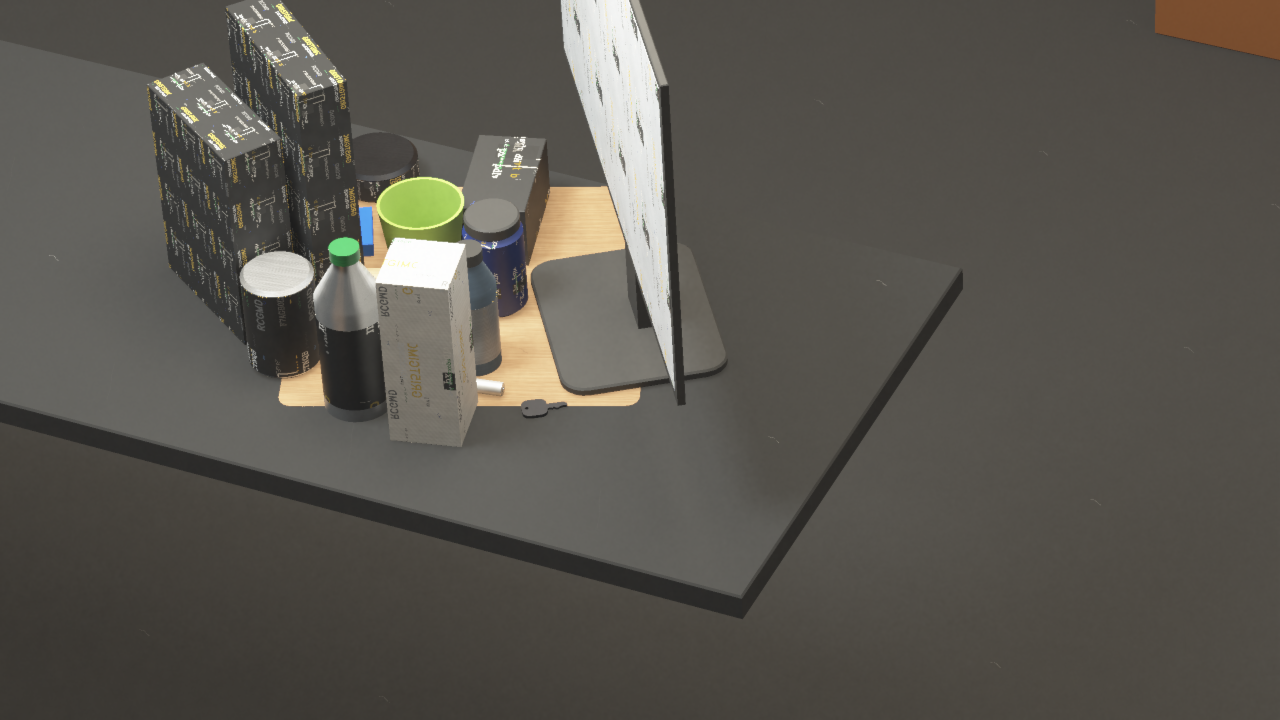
For the bottle at (x=349, y=337), the width is 0.06 meters.
From where the picture was taken, the monitor is about 5.64 meters away.
In the real scene, the box at (x=216, y=187) and the jar at (x=500, y=249) are separated by 0.29 meters, point to point.
Looking through the camera, the bottle at (x=349, y=337) is about 5.52 meters away.
